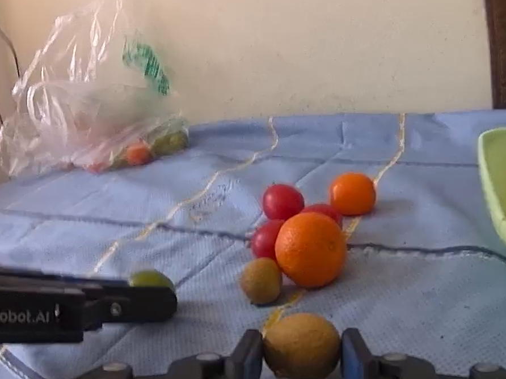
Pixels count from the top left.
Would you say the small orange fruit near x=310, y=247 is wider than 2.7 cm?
Yes.

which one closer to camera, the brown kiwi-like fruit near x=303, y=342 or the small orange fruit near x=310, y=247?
The brown kiwi-like fruit.

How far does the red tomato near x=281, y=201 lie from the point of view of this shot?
28.7 cm.

